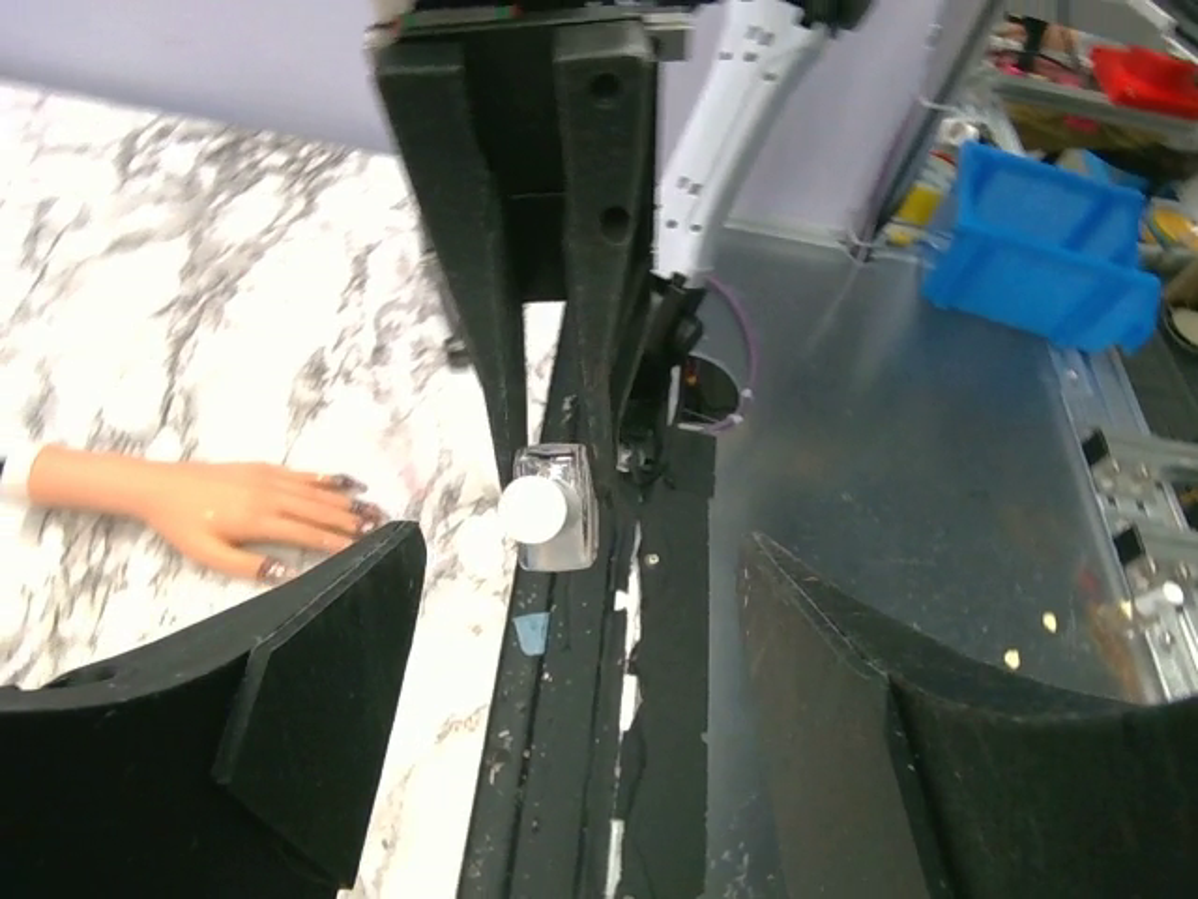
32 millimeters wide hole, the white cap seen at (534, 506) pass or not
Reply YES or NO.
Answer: YES
